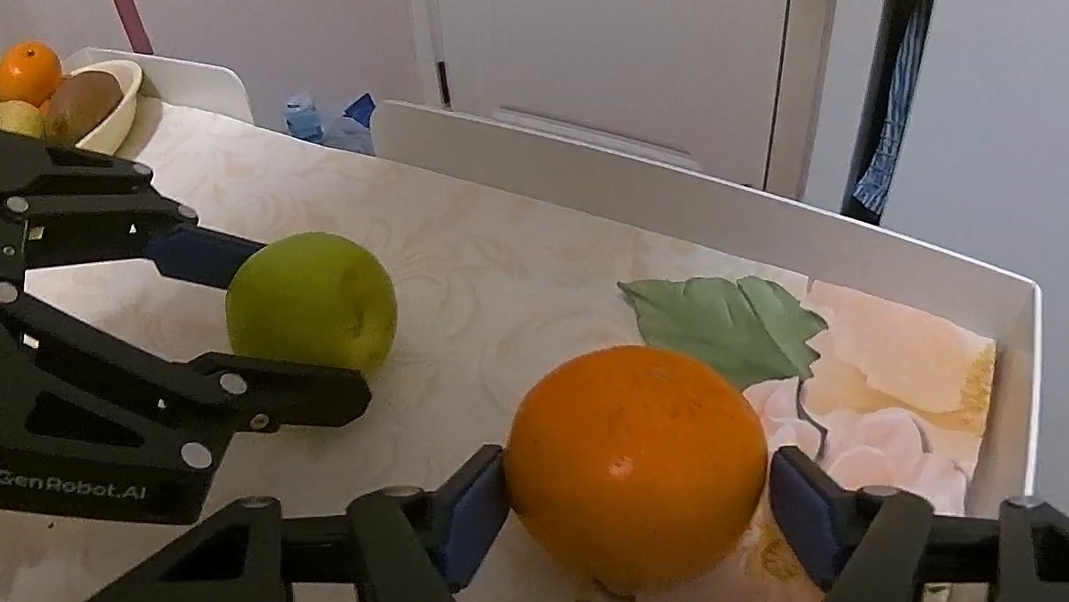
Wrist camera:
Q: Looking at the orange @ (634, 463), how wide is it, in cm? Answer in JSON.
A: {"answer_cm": 5.1}
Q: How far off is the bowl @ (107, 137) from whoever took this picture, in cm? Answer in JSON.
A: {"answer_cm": 29.5}
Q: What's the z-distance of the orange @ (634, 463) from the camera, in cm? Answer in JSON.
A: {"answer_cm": 11.6}
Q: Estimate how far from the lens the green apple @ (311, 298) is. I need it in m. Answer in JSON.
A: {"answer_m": 0.166}
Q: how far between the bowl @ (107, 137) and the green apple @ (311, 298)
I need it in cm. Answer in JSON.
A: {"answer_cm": 27.8}
